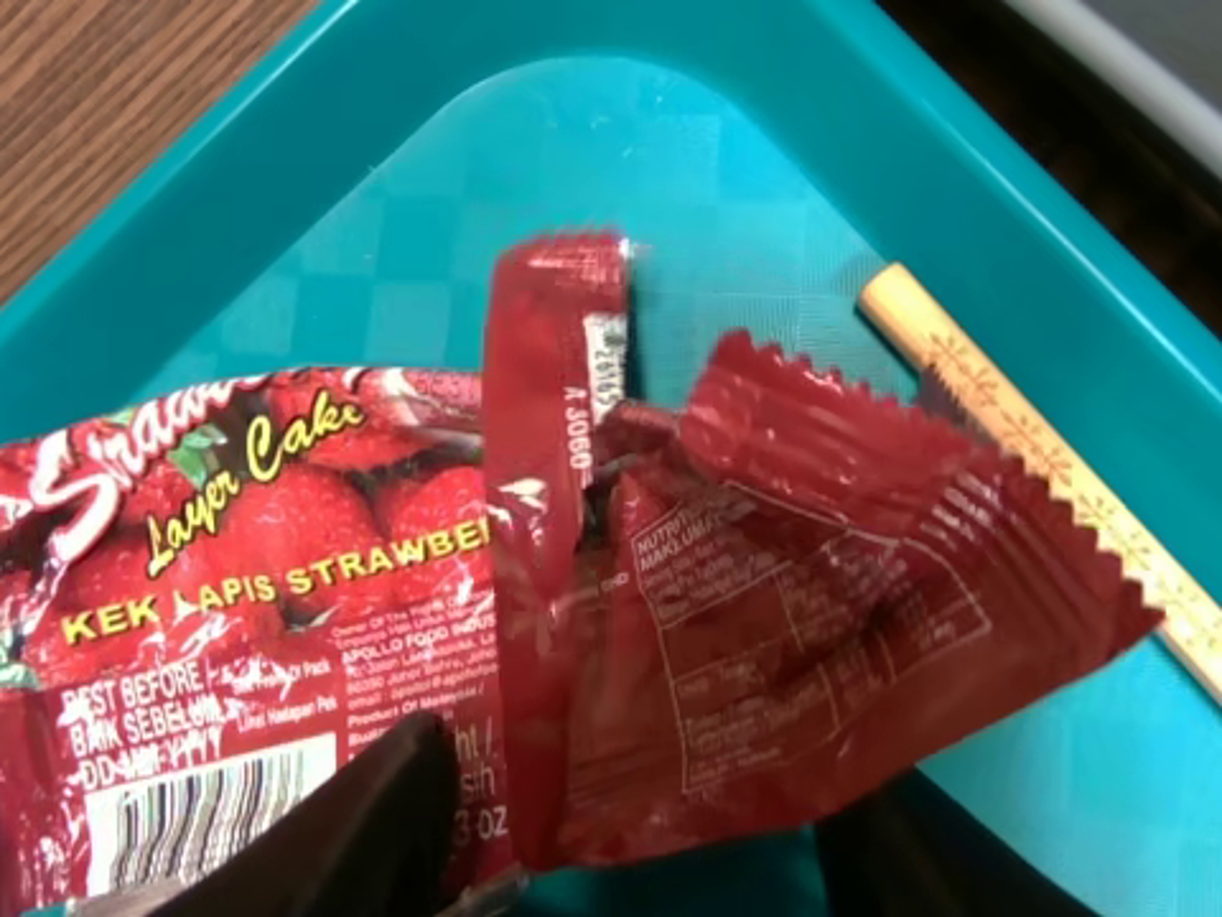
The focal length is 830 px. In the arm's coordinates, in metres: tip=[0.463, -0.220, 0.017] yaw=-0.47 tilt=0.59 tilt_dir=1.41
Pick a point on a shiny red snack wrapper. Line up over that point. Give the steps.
Shiny red snack wrapper: pixel (663, 561)
Spot straight below the gripper: (630, 753)
Offset right in the picture ≈ 0.007 m
Offset up in the picture ≈ 0.022 m
Picture right, in the arm's axes = (cos(yaw), sin(yaw)) = (cos(-0.47), sin(-0.47)) = (0.892, -0.453)
Picture up, in the arm's axes = (-sin(yaw), cos(yaw)) = (0.453, 0.892)
Move = offset right × picture right + offset up × picture up = 0.007 × (0.892, -0.453) + 0.022 × (0.453, 0.892) = (0.016, 0.016) m
New position = tip + move = (0.463, -0.220) + (0.016, 0.016) = (0.479, -0.204) m
Distance to move = √(0.016² + 0.016²) = 0.023 m
Lined up before moving (within 0.02 m)? 0.023 ≥ 0.02, so no
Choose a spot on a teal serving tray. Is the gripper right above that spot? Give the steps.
Teal serving tray: pixel (889, 230)
Spot straight below the gripper: (630, 753)
Offset right in the picture ≈ 0.032 m
Offset up in the picture ≈ 0.065 m
Picture right, in the arm's axes = (cos(yaw), sin(yaw)) = (cos(-0.47), sin(-0.47)) = (0.892, -0.453)
Picture up, in the arm's axes = (-sin(yaw), cos(yaw)) = (0.453, 0.892)
Move = offset right × picture right + offset up × picture up = 0.032 × (0.892, -0.453) + 0.065 × (0.453, 0.892) = (0.058, 0.043) m
New position = tip + move = (0.463, -0.220) + (0.058, 0.043) = (0.521, -0.177) m
Distance to move = √(0.058² + 0.043²) = 0.072 m
Lined up (within 0.02 m)? 0.072 ≥ 0.02, so no
